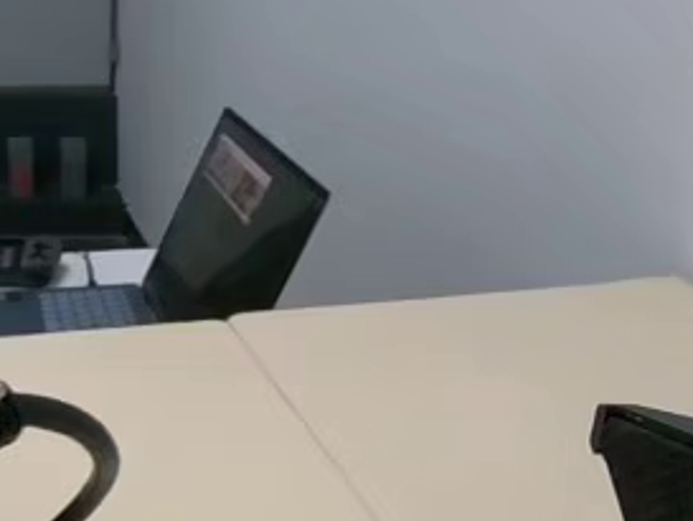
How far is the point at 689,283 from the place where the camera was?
34.42 inches

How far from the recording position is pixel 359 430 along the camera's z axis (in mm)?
595

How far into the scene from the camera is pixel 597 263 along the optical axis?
37.99 inches

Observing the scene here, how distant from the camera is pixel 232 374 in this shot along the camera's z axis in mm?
650

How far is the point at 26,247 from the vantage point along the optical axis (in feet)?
3.71

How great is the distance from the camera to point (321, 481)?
538 mm

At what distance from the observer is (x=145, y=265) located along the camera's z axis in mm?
1195

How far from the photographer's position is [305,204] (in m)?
0.88

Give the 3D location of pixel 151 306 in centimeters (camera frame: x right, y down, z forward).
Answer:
(-20.7, 4.8, 105.1)

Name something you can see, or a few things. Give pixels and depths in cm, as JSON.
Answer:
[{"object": "open laptop", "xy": [234, 214], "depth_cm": 96.9}]

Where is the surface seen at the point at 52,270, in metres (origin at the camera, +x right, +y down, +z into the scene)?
(-0.328, 0.010, 1.093)
